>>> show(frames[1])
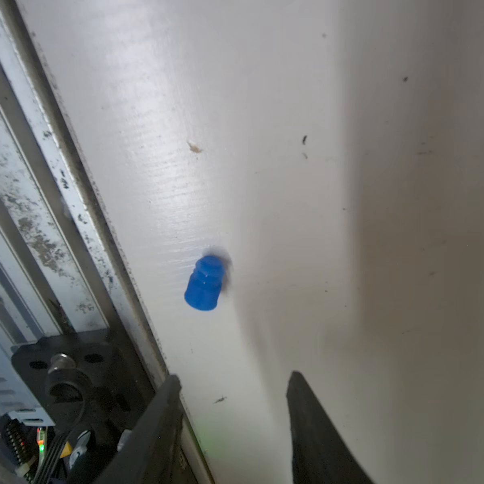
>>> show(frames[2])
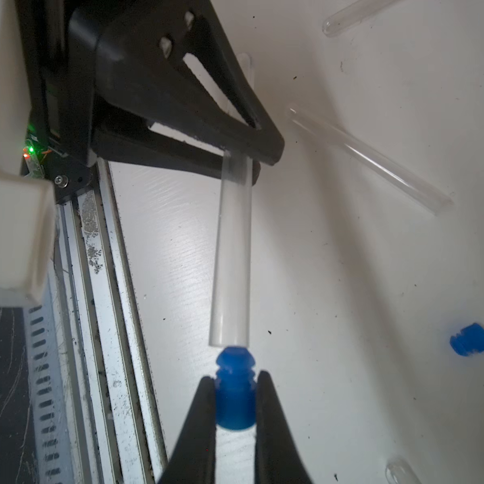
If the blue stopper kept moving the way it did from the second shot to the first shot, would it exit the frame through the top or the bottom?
The top
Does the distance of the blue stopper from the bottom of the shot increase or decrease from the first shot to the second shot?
Decrease
